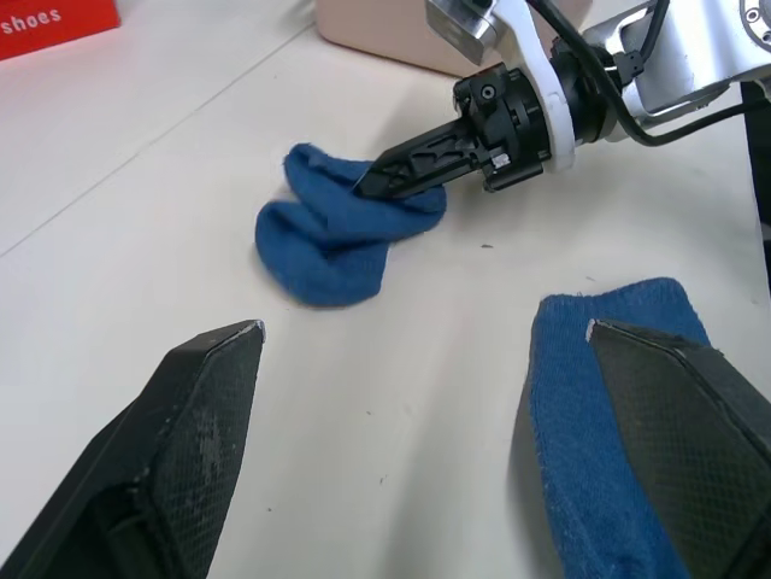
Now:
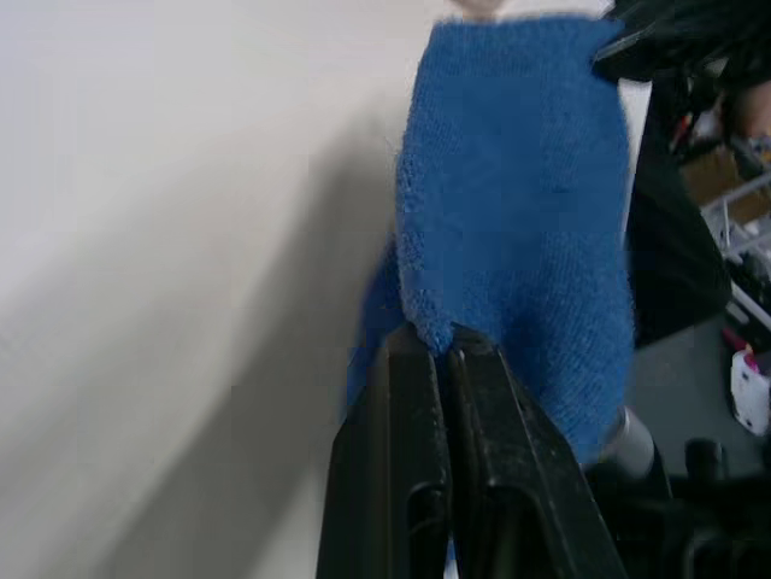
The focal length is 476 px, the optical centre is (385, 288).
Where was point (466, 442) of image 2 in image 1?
on the gripper
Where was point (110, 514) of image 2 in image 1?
out of view
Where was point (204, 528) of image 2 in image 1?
out of view
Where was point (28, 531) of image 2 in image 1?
out of view
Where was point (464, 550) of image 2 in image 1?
on the gripper
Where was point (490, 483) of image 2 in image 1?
on the gripper
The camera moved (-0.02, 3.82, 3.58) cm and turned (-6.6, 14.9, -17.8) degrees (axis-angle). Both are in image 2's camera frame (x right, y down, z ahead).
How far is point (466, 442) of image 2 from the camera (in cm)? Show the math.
In image 1: it moves with the camera, so can't triangulate
Estimated depth ≈ 6.3 cm
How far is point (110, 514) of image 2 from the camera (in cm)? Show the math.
In image 1: out of view, so can't triangulate
Estimated depth ≈ 12.1 cm
